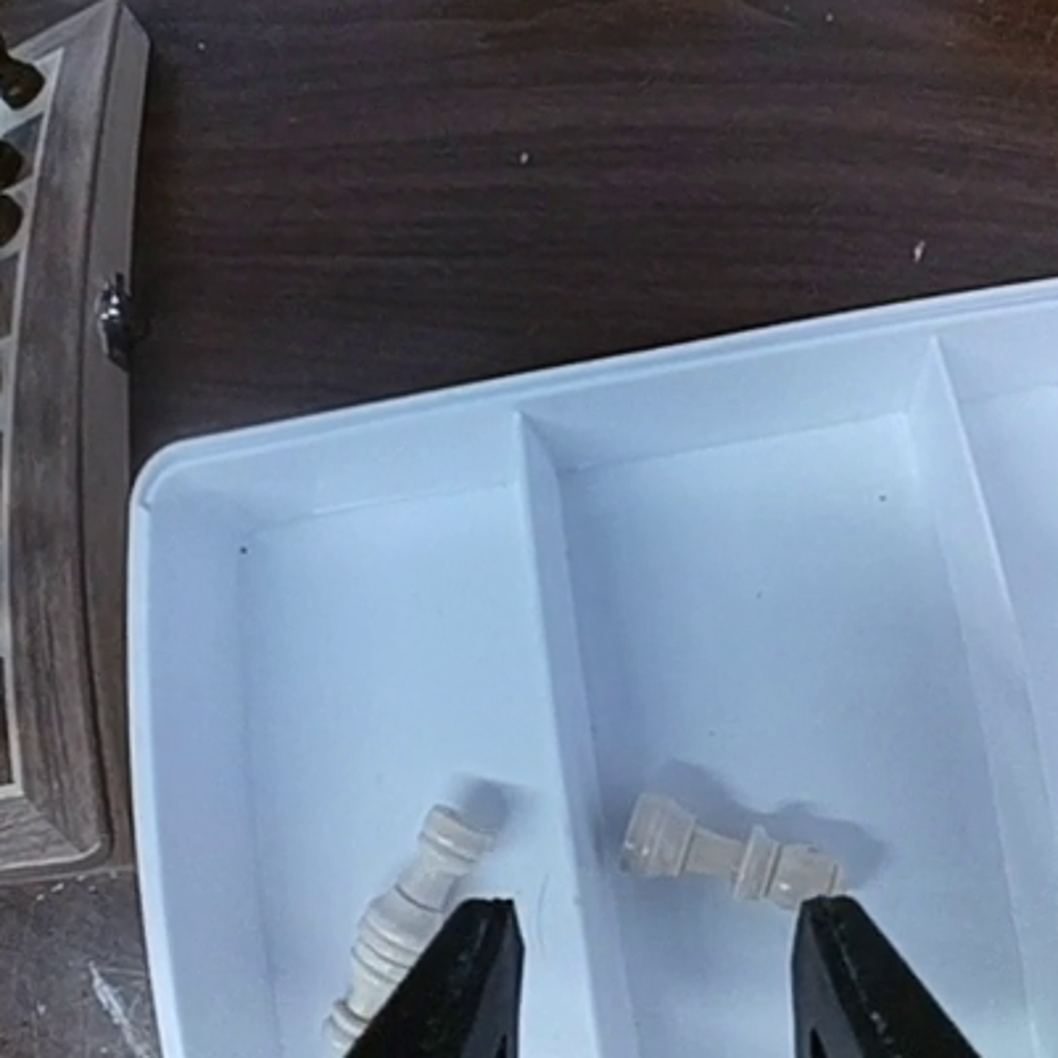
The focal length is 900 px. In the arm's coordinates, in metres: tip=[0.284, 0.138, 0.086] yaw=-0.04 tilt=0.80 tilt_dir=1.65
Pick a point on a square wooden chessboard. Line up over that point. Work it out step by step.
Square wooden chessboard: at (43, 544)
Spot straight below the gripper: (702, 888)
Error right in the picture ≈ -0.152 m
Error up in the picture ≈ 0.068 m
Picture right, in the arm's axes = (cos(yaw), sin(yaw)) = (cos(-0.04), sin(-0.04)) = (0.999, -0.040)
Picture up, in the arm's axes = (-sin(yaw), cos(yaw)) = (0.040, 0.999)
Move = error right × picture right + error up × picture up = -0.152 × (0.999, -0.040) + 0.068 × (0.040, 0.999) = (-0.149, 0.074) m
New position = tip + move = (0.284, 0.138) + (-0.149, 0.074) = (0.135, 0.212) m
Length of the move = √((-0.149)² + 0.074²) = 0.166 m
Lined up to begin with (within 0.02 m)? 0.166 ≥ 0.02, so no
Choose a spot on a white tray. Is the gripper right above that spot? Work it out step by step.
White tray: at (1046, 597)
Spot straight below the gripper: (702, 888)
Error right in the picture ≈ 0.074 m
Error up in the picture ≈ 0.054 m
Picture right, in the arm's axes = (cos(yaw), sin(yaw)) = (cos(-0.04), sin(-0.04)) = (0.999, -0.040)
Picture up, in the arm's axes = (-sin(yaw), cos(yaw)) = (0.040, 0.999)
Move = error right × picture right + error up × picture up = 0.074 × (0.999, -0.040) + 0.054 × (0.040, 0.999) = (0.076, 0.051) m
New position = tip + move = (0.284, 0.138) + (0.076, 0.051) = (0.360, 0.189) m
Length of the move = √(0.076² + 0.051²) = 0.092 m
Lined up (within 0.02 m)? 0.092 ≥ 0.02, so no
